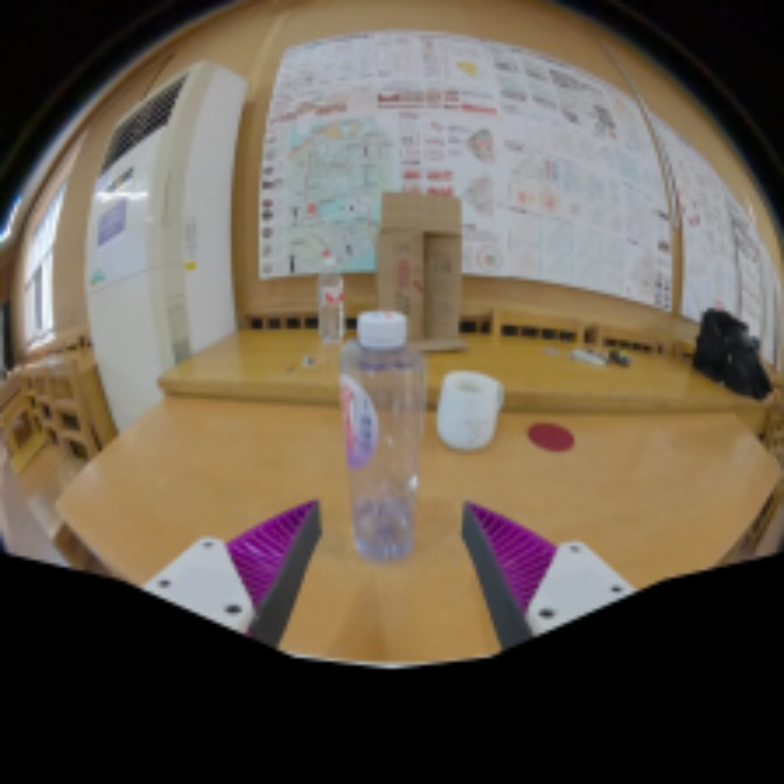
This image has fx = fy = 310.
Across, is the white mug bigger than 200 mm? True or false? -> false
Say which is more distant from the camera: the red coaster or the white mug. -> the red coaster
How far is the cardboard box at pixel (421, 239) located from the red coaster at pixel (547, 435)? -> ~538 mm
I want to know how far the cardboard box at pixel (421, 239) is from the camera. -> ~693 mm
